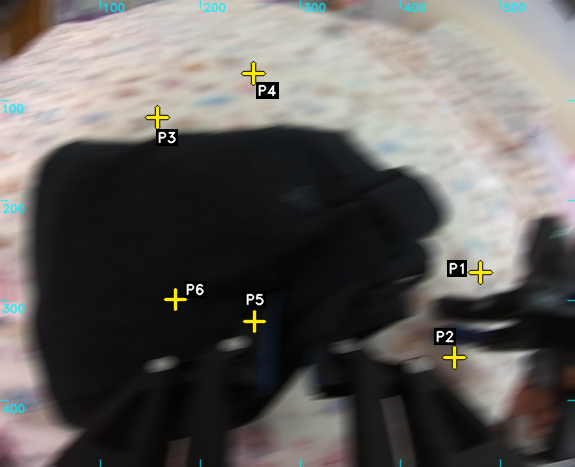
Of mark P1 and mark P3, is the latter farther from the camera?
no
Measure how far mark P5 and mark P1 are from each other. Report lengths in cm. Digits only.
35.9
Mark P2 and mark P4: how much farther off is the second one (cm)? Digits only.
12.6
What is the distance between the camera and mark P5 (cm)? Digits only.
9.0
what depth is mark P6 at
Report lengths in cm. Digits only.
12.7
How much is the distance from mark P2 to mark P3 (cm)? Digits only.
44.9
